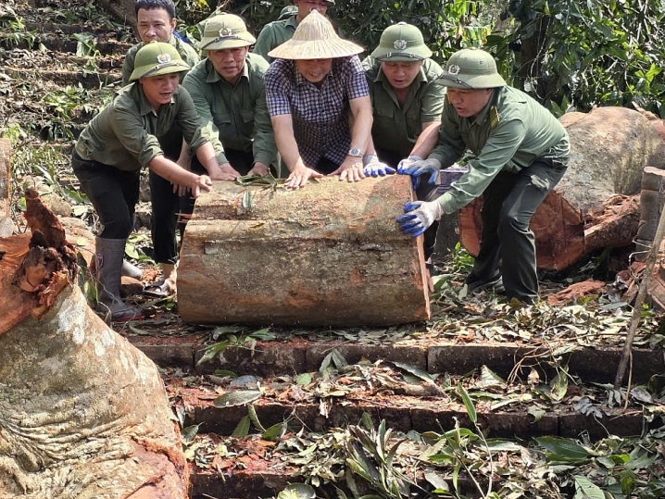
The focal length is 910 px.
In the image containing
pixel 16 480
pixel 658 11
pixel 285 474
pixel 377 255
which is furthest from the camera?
pixel 658 11

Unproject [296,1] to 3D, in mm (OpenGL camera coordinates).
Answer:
(-251, 1748, -6357)

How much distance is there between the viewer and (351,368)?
185 inches

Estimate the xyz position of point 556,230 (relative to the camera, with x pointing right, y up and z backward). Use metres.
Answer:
(1.47, 0.13, -6.02)

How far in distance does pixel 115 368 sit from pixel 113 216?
2.09 metres

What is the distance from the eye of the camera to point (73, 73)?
9504 millimetres

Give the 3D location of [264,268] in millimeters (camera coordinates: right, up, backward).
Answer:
(-364, -104, -4850)

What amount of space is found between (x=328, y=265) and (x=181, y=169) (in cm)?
102

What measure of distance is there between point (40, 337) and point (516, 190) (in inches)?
119

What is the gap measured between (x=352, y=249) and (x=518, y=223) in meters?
1.06

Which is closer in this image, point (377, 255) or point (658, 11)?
point (377, 255)

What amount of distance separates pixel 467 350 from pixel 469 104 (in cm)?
137

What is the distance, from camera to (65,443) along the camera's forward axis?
3386mm

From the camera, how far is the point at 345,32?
922 centimetres

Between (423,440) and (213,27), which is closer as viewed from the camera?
(423,440)

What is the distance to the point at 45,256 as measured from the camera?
3196mm

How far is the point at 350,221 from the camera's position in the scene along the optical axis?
478 cm

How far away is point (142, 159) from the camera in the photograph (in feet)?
17.0

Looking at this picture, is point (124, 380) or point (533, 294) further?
point (533, 294)

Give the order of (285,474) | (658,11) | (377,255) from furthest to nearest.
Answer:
(658,11) > (377,255) > (285,474)

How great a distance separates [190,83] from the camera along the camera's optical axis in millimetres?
5643

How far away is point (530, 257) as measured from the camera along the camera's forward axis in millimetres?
5310

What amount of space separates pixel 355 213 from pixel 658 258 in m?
1.76
